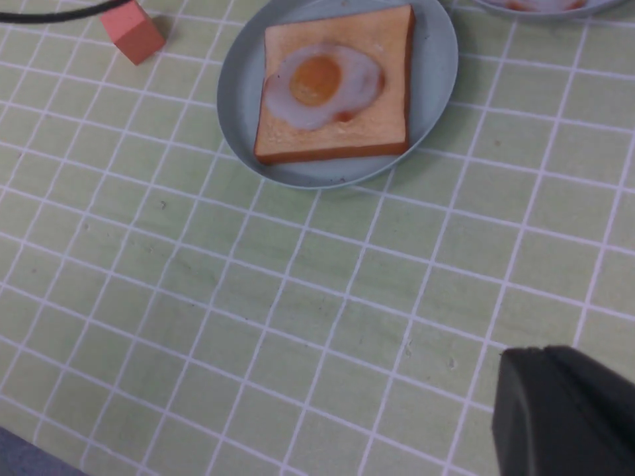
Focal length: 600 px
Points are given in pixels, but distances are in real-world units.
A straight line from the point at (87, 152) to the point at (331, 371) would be 29.6cm long.
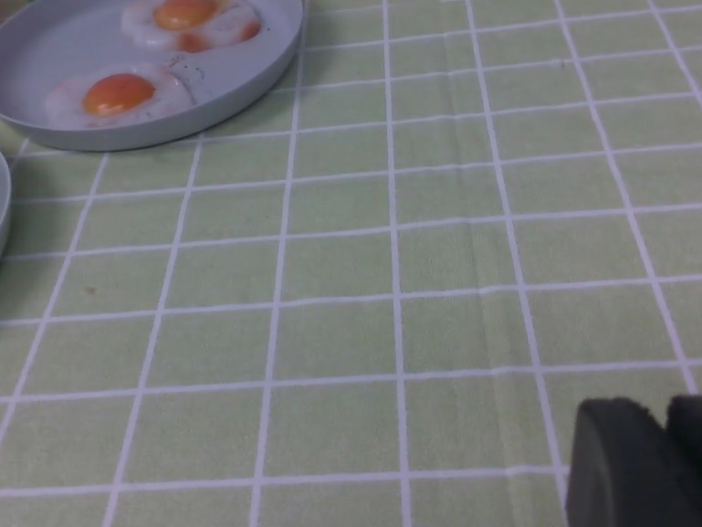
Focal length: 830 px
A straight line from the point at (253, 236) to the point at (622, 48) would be 21.8cm long.
